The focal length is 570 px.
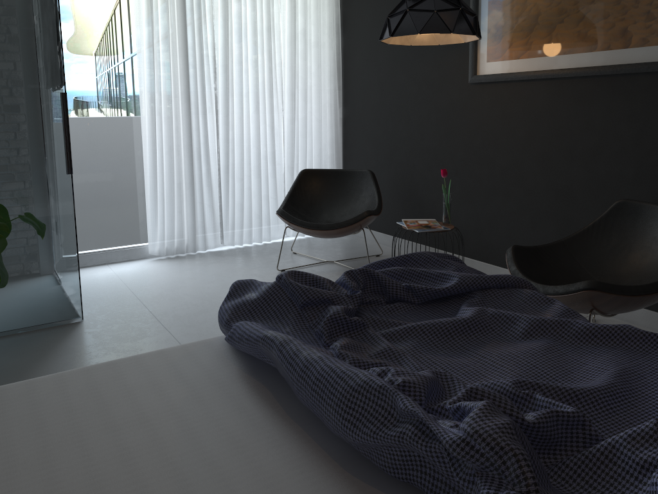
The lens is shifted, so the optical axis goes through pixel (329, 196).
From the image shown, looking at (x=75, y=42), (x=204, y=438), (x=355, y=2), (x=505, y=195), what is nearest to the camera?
(x=204, y=438)

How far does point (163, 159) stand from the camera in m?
4.48

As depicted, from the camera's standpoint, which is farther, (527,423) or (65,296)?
(65,296)

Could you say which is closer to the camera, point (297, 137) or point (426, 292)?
point (426, 292)

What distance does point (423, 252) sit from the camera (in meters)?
2.04

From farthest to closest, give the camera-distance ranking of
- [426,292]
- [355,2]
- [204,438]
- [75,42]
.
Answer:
1. [355,2]
2. [75,42]
3. [426,292]
4. [204,438]

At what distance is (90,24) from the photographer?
419 cm

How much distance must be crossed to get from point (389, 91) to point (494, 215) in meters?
1.45

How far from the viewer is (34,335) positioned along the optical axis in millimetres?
3000

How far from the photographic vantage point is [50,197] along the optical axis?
3.04m

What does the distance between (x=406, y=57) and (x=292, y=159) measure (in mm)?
1344

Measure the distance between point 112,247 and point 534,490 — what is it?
4.19 m

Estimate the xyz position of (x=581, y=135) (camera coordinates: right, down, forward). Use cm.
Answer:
(145, -35, 324)

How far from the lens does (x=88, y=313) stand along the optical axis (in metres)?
3.32

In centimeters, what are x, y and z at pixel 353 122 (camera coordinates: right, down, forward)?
(23, -67, 516)

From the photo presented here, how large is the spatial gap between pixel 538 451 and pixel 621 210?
2.19m

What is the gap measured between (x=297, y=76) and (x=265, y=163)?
0.82 m

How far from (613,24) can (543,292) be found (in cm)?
155

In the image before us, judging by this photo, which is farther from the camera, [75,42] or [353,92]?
[353,92]

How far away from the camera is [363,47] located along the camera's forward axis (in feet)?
16.2

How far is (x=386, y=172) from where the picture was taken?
4815 mm

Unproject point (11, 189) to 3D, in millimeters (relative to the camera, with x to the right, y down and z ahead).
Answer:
(-1642, -36, 2939)

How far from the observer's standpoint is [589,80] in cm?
317
